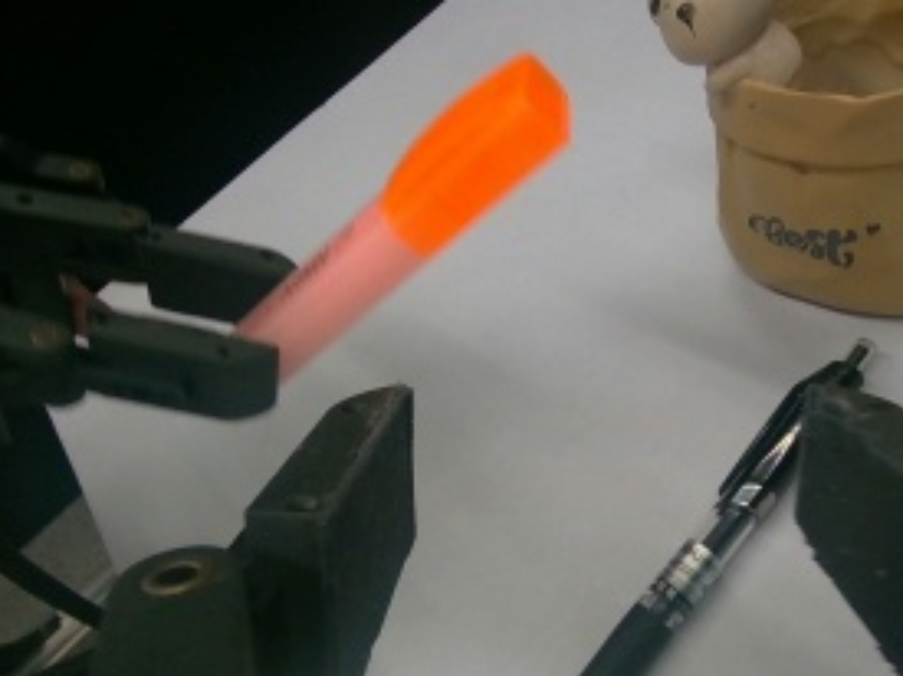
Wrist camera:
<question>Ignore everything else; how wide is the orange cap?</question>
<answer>20mm</answer>
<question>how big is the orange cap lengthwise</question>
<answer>43mm</answer>
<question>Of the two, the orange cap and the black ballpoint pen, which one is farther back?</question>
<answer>The black ballpoint pen</answer>
